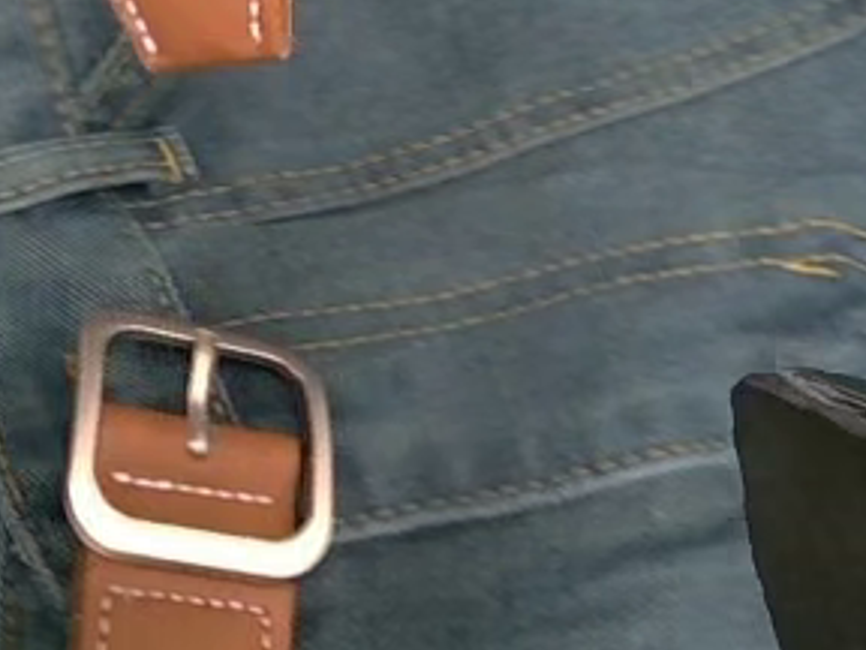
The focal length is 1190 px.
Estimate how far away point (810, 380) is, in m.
0.09
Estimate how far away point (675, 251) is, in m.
0.19
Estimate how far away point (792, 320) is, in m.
0.19
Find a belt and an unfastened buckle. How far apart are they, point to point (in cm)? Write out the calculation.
Belt: at (205, 519), depth ≈ 15.1 cm
Unfastened buckle: at (118, 534), depth ≈ 14.6 cm
Difference across the image ≈ 1.1 cm
Depth difference = 15.1 - 14.6 = 0.5 cm
Distance = √(difference across the image² + depth difference²) = √(1.1² + 0.5²) = 1.2 cm
